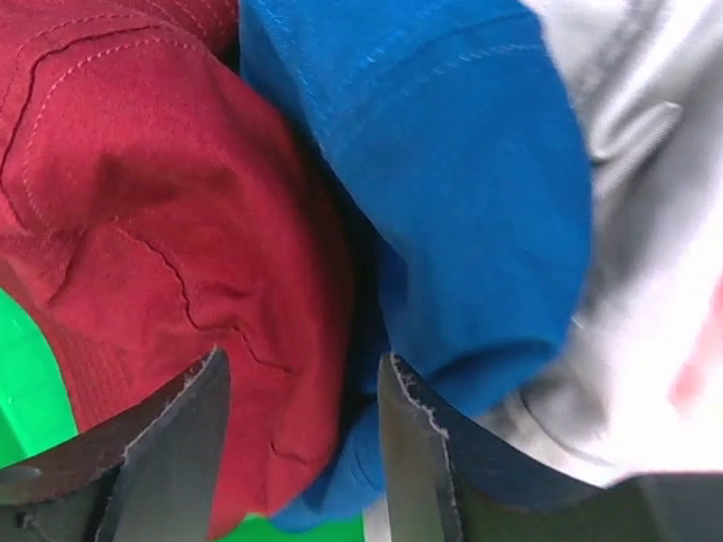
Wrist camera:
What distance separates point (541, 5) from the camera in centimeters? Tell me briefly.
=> 16.1 centimetres or so.
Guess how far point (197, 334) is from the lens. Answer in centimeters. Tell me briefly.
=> Estimated at 22.8 centimetres.
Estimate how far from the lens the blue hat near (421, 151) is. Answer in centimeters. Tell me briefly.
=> Around 12.4 centimetres.
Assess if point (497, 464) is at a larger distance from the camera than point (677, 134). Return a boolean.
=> false
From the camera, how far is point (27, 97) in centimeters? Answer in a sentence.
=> I'd estimate 13.7 centimetres.
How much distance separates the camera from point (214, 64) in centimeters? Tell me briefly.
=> Close to 15.3 centimetres.
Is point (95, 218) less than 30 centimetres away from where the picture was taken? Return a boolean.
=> true
